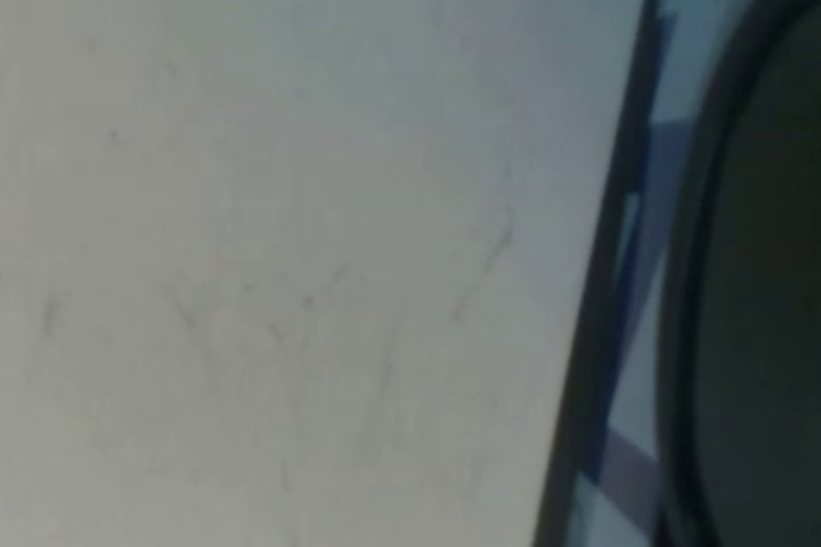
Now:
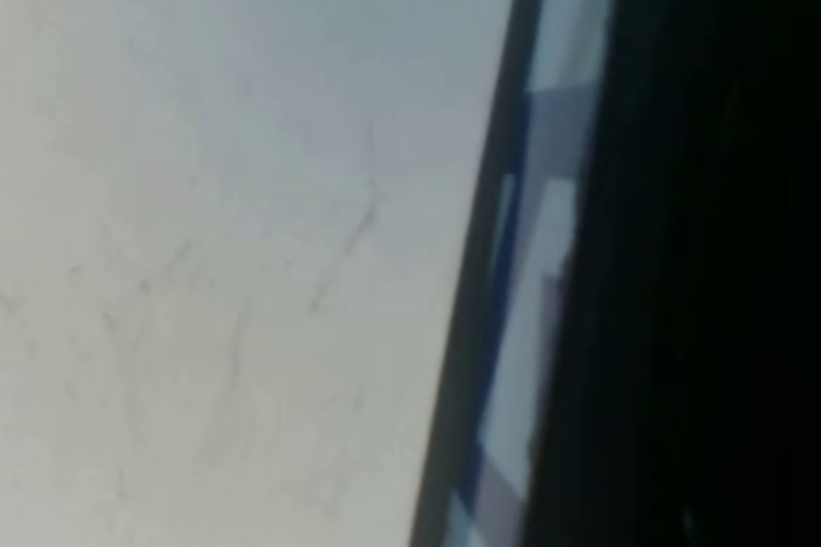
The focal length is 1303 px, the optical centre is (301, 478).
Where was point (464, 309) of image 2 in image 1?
[593, 315]
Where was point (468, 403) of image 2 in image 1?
[597, 398]
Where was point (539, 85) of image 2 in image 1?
[661, 119]
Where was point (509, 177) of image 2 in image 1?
[633, 197]
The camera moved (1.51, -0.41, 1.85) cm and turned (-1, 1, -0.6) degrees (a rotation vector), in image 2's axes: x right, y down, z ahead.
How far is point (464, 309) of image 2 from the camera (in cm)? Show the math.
Match in image 1: (593, 315)
Lens distortion: small
Corrected for the turn = (593, 315) rotated by (1, -1, 0.6) degrees = (572, 295)
Parallax in x = 572 - 464 = 108 px
Pixels from centre = 572 - 301 = 271 px
Depth = (focal length * move right - pixels from centre * move ahead) / parallax = (1303 * 1.51 - 271 * 1.85) / 108 = (1967.53 - 501.35) / 108 = 1466.18 / 108 = 13.6 cm
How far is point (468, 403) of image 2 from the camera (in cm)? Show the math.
Match in image 1: (597, 398)
Lens distortion: small
Corrected for the turn = (597, 398) rotated by (1, -1, 0.6) degrees = (574, 378)
Parallax in x = 574 - 468 = 106 px
Pixels from centre = 574 - 301 = 273 px
Depth = (focal length * move right - pixels from centre * move ahead) / parallax = (1303 * 1.51 - 273 * 1.85) / 106 = (1967.53 - 505.05) / 106 = 1462.48 / 106 = 13.8 cm
